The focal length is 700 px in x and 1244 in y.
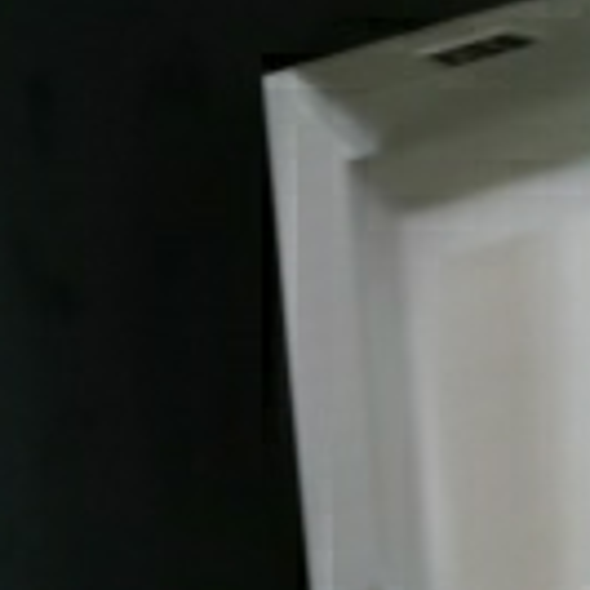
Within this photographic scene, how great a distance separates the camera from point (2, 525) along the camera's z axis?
0.708 feet

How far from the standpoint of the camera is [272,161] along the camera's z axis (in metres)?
0.213

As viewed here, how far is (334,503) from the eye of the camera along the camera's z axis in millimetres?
235

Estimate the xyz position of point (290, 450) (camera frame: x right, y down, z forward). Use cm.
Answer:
(-0.2, 2.9, 23.1)

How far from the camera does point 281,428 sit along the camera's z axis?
22.9 cm

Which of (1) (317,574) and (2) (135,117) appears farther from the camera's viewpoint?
(1) (317,574)

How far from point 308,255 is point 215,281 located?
0.097 ft

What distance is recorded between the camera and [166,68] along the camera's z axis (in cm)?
20.5

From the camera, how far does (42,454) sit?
215 millimetres

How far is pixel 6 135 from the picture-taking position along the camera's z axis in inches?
7.83

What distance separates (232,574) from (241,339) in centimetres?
4.6

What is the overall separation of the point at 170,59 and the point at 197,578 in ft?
0.316

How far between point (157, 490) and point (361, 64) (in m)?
0.099

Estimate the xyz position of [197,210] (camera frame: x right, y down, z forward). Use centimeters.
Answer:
(-3.0, -1.5, 21.3)

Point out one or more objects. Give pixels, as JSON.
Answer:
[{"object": "casing", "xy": [530, 383]}]

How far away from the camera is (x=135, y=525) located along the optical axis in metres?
0.224
